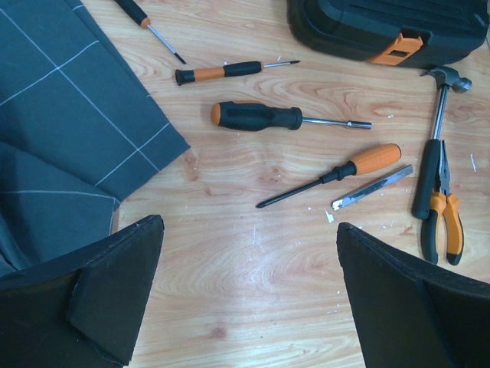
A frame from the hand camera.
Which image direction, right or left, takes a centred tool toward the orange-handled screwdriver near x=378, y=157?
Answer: Right.
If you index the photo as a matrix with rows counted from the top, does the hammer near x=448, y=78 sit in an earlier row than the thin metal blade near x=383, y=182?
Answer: Yes.
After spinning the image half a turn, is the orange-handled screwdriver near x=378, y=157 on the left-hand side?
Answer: Yes.
